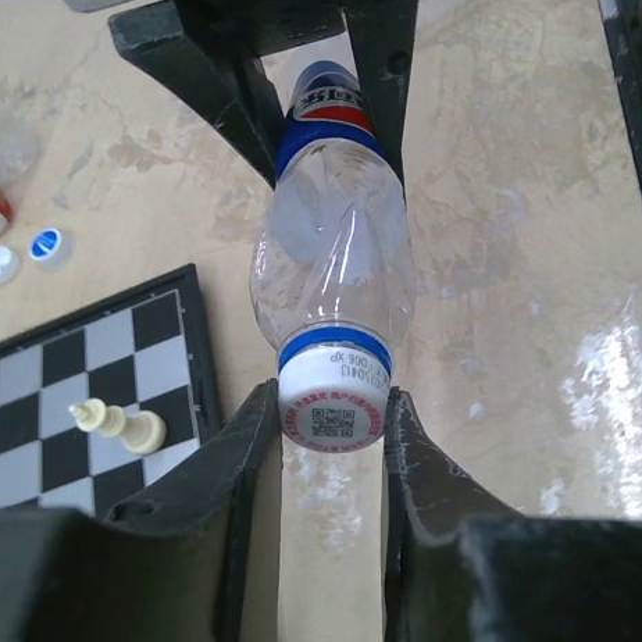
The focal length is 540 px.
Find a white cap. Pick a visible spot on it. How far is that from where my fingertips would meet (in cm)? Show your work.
Where the fingertips would meet: pixel (333, 402), depth ≈ 14.8 cm
White cap: pixel (334, 388), depth ≈ 12.9 cm
Ahead = object depth − fingertip depth = 12.9 − 14.8 = -1.9 cm
Right of the fingertips ≈ 0.1 cm
Down from the fingertips ≈ -0.6 cm
Straight-line distance = √(ahead² + right² + down²) = √((-1.9)² + 0.1² + (-0.6)²) = 2.0 cm
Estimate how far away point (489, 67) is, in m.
0.407
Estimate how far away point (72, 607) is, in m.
0.041
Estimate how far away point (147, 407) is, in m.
0.332
